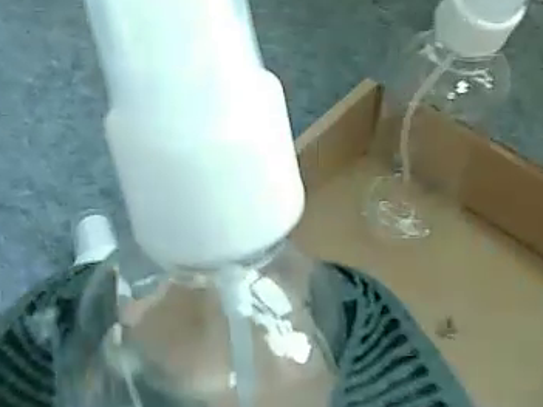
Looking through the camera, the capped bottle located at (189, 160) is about 3in away.
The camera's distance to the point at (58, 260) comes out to 11in.
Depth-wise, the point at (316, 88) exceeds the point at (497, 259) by 2in.
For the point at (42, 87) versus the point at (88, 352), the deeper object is the point at (42, 87).
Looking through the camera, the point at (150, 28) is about 3in away.
